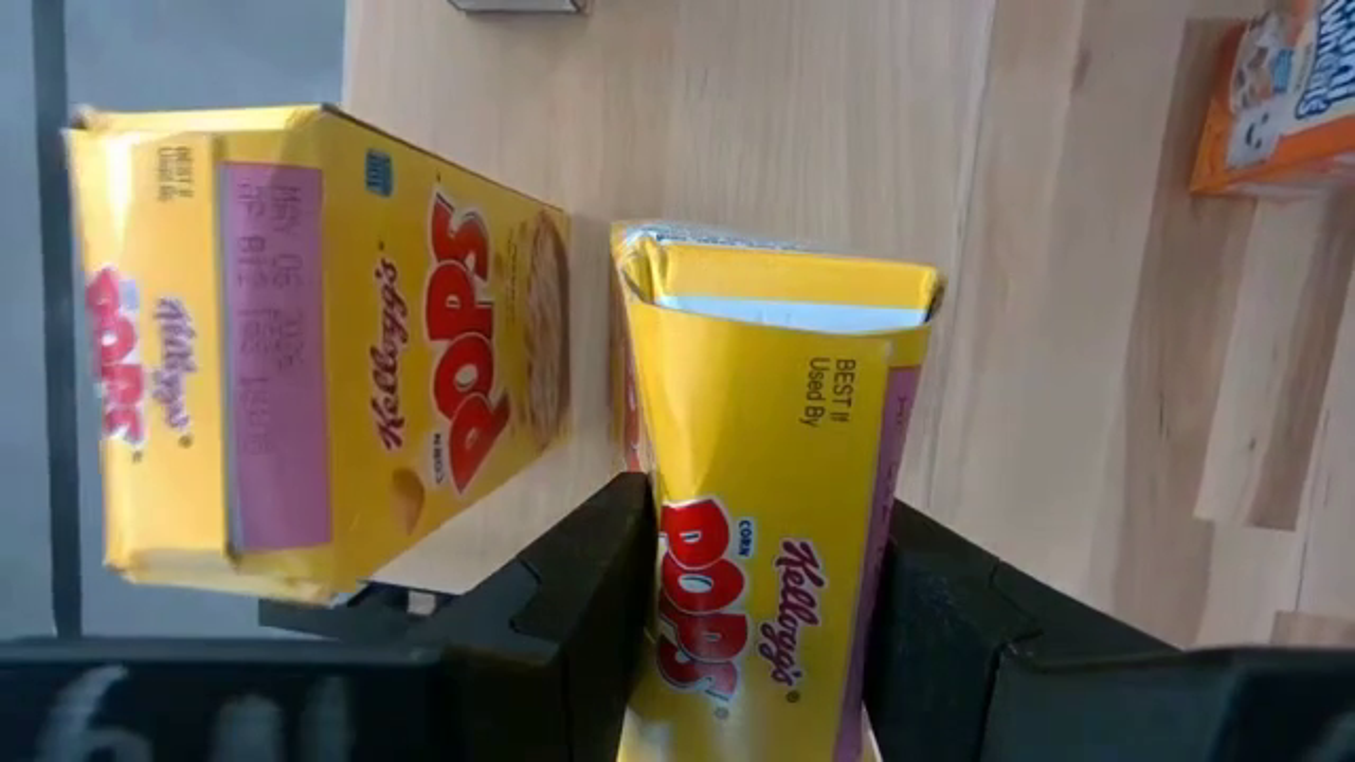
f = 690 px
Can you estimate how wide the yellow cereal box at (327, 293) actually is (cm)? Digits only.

6.9

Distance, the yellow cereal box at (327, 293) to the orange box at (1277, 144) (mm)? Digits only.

330

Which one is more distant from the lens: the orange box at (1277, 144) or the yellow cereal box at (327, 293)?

orange box

